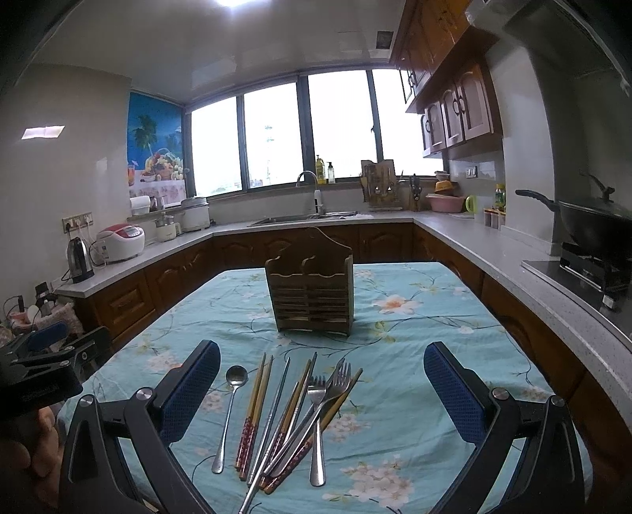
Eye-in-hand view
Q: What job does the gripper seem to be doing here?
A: Probably sorting utensils into the holder.
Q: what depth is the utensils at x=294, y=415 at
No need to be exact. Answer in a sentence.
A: Measured from the camera, the utensils at x=294, y=415 are 26 cm away.
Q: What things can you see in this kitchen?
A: I can see chopsticks, forks, a spoon, a slatted holder, a flowered tablecloth, a sink, a kettle, a wok on a stove, cabinets and windows.
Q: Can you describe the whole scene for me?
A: This is a kitchen with brown wooden cabinets, a pale countertop running around the room and a row of bright windows above the sink. In the middle is a table with a light blue flowered cloth, holding a slatted holder and a loose pile of chopsticks, forks and a spoon. The two dark jaws of a gripper reach in from the bottom of the view.
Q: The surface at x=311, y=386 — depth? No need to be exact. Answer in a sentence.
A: The distance between the lens and the surface at x=311, y=386 is 31 cm.
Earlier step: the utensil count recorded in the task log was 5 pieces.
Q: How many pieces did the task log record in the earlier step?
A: 5 pieces
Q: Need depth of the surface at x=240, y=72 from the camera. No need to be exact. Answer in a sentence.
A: The scene depth at the surface at x=240, y=72 is 161 cm.
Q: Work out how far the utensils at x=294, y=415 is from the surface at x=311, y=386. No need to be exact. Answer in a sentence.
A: The utensils at x=294, y=415 and the surface at x=311, y=386 sit about 5 cm from each other.
